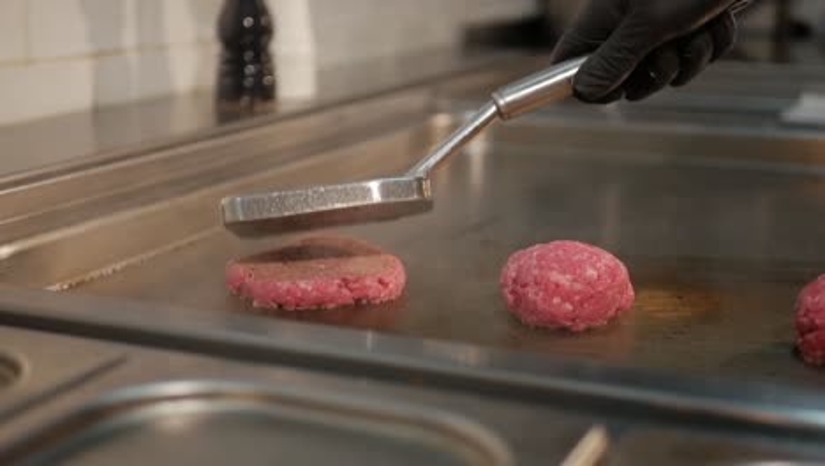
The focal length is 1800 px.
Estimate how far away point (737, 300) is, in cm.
105.9
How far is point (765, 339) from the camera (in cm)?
99.1
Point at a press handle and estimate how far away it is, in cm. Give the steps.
Position in the image: (536, 89)
Opposite edges: (497, 108), (586, 60)
Size in the image = √((586 - 497)² + (108 - 60)²) = 101 px
True size ≈ 5.9 cm
Depth = focal length · true size / size in the image = 1800 · 5.9 / 101 = 105.1 cm
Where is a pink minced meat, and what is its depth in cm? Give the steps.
Position in the image: (318, 276)
Opposite edges: (226, 279), (404, 272)
Size in the image = √((404 - 226)² + (279 - 272)²) = 178 px
True size ≈ 10.2 cm
Depth = focal length · true size / size in the image = 1800 · 10.2 / 178 = 103.1 cm
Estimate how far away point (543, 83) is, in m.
1.061
